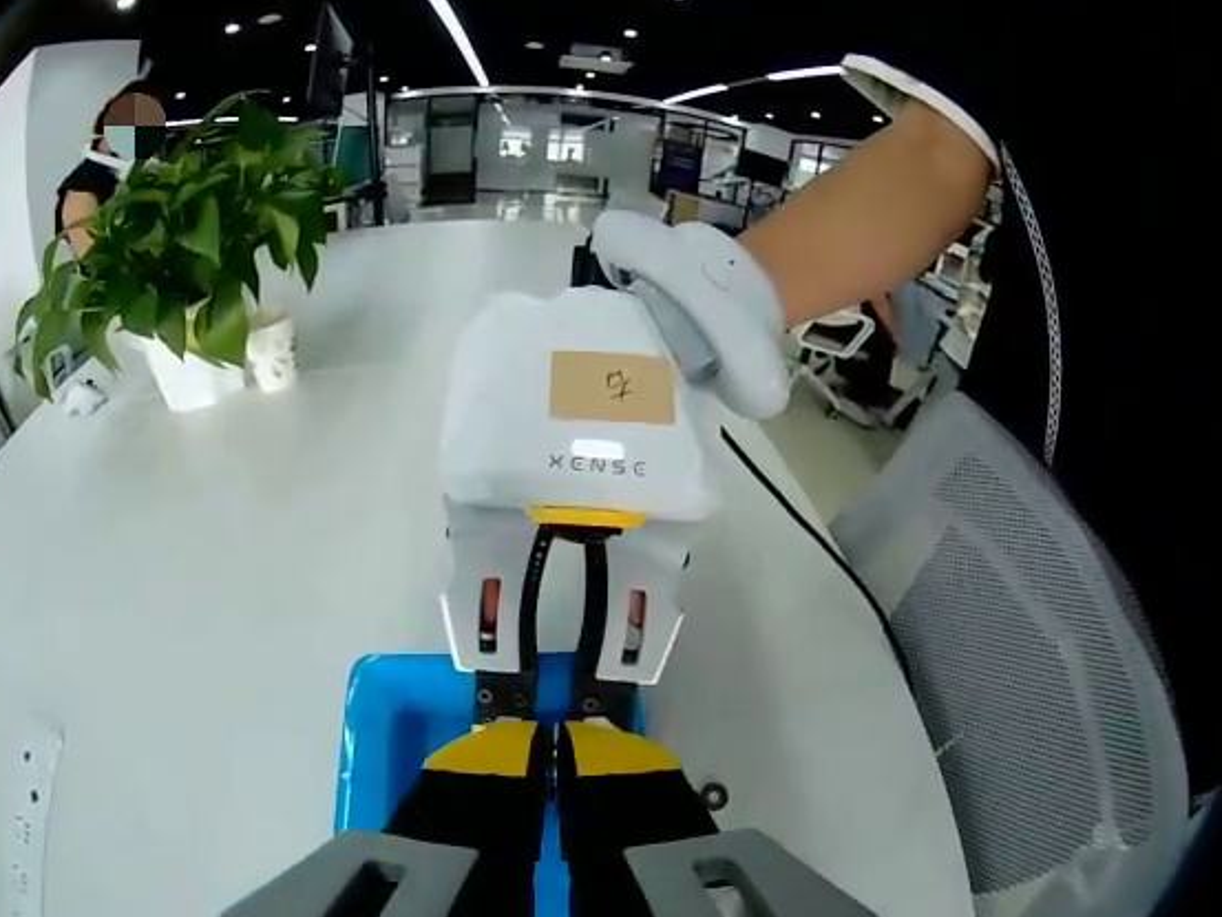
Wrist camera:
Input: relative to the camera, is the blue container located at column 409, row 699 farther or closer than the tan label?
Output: farther
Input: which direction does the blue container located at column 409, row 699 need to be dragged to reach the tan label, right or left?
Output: right
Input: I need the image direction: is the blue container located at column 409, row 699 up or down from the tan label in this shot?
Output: down
